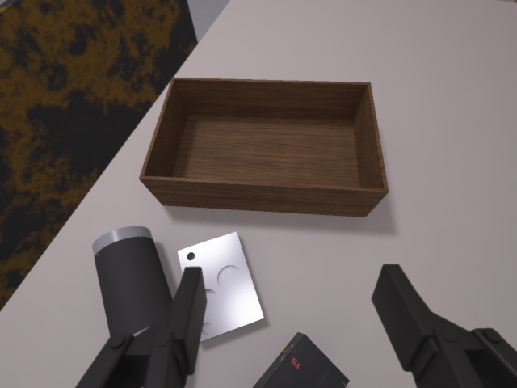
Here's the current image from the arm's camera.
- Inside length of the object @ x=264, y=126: 28.8 centimetres
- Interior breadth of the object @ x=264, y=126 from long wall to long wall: 17.1 centimetres
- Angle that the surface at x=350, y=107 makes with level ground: 90 deg
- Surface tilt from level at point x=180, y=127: 88 deg
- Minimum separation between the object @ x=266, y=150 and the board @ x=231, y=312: 3.8 centimetres
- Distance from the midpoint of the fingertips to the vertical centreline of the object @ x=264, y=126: 21.9 centimetres
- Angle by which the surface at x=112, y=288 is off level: 17 deg
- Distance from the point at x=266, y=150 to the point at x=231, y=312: 24.4 centimetres
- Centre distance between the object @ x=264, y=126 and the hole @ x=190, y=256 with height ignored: 18.7 centimetres
